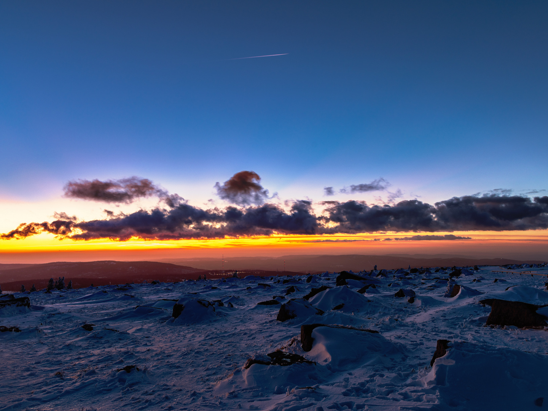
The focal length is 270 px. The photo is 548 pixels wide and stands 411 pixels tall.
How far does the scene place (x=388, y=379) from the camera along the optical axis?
783 cm

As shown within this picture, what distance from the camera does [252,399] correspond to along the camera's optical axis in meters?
7.33

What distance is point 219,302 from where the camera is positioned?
22812 mm

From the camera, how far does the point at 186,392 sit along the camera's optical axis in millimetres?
8170

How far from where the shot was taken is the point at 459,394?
21.5ft

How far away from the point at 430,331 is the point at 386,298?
10.2 meters

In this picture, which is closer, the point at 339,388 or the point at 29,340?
the point at 339,388

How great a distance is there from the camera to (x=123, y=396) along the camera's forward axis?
7985mm

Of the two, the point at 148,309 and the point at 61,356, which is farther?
the point at 148,309

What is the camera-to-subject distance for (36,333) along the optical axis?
15.2 m

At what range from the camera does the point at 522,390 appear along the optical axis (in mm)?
6535

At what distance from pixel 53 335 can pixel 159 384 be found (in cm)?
1057

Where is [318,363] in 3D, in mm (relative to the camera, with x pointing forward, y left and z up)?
(9389, -1577, -5559)

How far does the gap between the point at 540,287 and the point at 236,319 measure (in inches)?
1179

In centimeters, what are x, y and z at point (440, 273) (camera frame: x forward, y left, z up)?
(5044, -3165, -1320)

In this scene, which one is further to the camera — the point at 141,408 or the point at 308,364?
the point at 308,364

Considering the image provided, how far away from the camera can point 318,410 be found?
619 centimetres

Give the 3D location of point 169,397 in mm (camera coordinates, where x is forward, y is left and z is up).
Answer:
(7845, 2977, -5549)

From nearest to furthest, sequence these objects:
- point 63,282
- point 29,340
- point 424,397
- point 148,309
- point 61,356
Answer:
point 424,397, point 61,356, point 29,340, point 148,309, point 63,282

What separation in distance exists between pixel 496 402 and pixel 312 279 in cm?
3676

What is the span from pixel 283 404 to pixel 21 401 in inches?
294

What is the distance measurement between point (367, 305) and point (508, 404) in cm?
1385

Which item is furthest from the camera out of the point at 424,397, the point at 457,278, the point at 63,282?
the point at 63,282
